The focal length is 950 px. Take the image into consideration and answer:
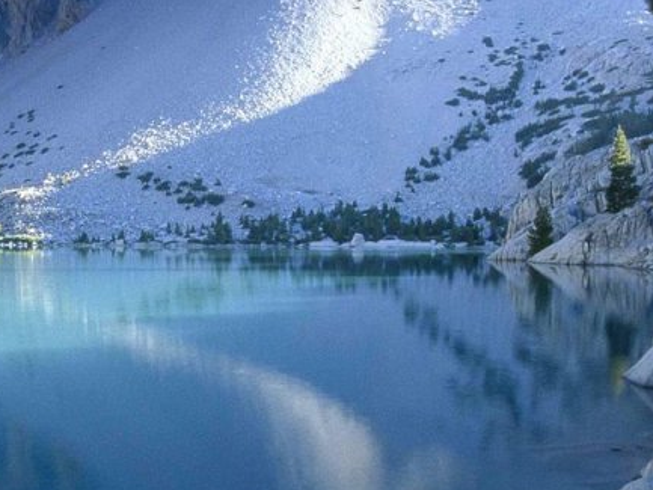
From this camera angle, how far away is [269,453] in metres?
12.3

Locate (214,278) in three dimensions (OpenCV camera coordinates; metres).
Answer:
(-4.76, 1.40, 40.13)

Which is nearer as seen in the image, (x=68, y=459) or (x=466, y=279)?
(x=68, y=459)

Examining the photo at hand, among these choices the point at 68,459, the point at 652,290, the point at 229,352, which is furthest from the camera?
the point at 652,290

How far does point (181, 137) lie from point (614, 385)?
211 ft

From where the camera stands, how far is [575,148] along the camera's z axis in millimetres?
61762

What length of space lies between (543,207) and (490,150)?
19.3 meters

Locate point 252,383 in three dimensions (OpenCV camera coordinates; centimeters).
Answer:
(-134, 243, 1687)

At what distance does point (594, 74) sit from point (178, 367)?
65.0 m

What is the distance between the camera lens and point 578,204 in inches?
2133

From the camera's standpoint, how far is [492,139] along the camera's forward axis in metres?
75.1

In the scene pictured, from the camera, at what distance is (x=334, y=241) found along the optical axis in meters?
66.1

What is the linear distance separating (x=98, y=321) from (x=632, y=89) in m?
55.4

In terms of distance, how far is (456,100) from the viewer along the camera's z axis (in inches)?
3177

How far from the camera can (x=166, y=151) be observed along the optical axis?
77140mm

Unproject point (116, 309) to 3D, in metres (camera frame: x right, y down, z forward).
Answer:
(-6.21, 1.93, 27.70)

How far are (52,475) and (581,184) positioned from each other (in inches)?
1863

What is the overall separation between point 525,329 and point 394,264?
2444cm

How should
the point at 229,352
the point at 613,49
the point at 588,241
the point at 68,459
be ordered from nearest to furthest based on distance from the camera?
the point at 68,459, the point at 229,352, the point at 588,241, the point at 613,49

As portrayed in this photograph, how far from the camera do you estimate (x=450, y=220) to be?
67693mm

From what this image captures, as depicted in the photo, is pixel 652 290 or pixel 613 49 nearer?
pixel 652 290

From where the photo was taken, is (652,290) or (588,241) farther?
(588,241)

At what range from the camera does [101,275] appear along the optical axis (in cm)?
4072
